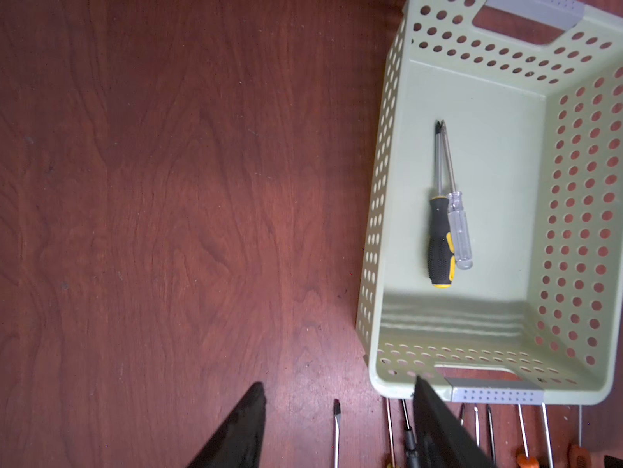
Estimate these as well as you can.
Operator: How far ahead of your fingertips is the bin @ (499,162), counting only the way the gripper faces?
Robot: 23.2 cm
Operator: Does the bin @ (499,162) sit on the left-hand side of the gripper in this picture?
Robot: Nope
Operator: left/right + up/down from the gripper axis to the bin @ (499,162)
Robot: Right: 17.4 cm, up: 2.6 cm
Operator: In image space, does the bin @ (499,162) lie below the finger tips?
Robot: Nope
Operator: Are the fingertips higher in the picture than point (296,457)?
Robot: Yep
